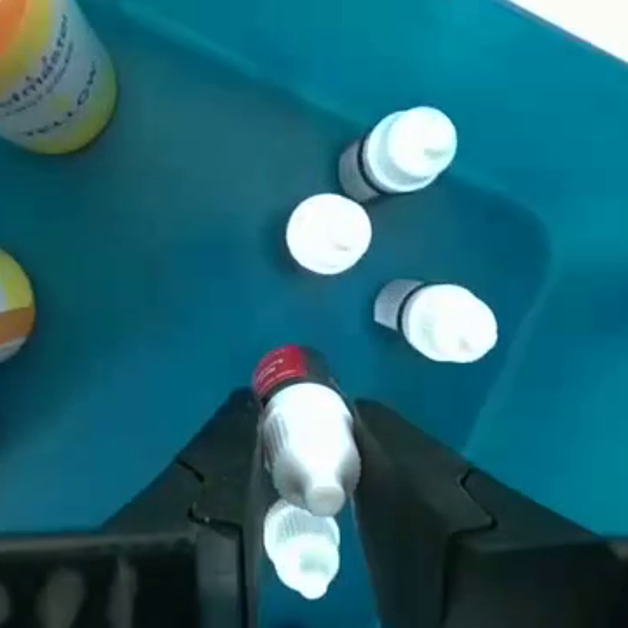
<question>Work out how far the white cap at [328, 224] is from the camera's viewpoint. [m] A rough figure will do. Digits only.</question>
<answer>0.12</answer>
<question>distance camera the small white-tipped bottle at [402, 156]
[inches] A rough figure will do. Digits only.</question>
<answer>5</answer>
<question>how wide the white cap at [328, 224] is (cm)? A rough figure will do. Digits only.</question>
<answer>2</answer>
